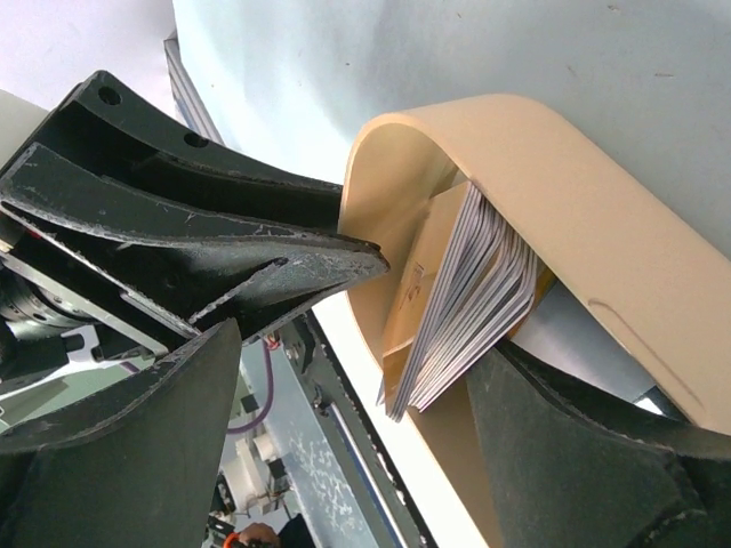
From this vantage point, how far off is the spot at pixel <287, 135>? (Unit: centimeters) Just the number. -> 31.6
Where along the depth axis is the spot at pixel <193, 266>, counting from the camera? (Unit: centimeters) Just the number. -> 17.9
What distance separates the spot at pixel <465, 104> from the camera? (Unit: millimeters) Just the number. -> 123
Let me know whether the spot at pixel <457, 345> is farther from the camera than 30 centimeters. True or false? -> false
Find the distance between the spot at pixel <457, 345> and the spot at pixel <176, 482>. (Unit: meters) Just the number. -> 0.078
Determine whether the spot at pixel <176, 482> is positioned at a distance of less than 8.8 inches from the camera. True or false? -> true
